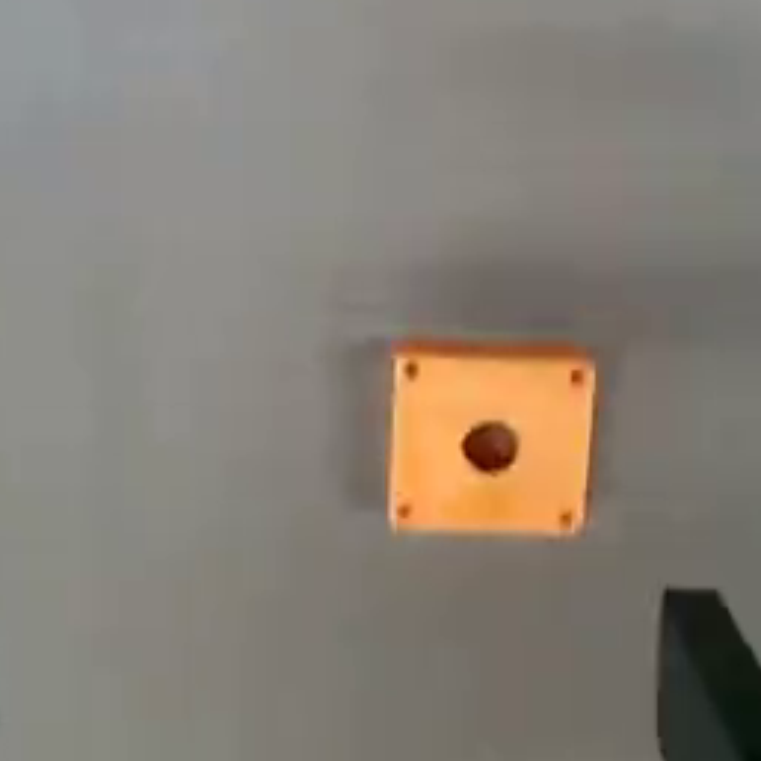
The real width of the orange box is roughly 7.8cm.
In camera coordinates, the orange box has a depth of 45.7cm.
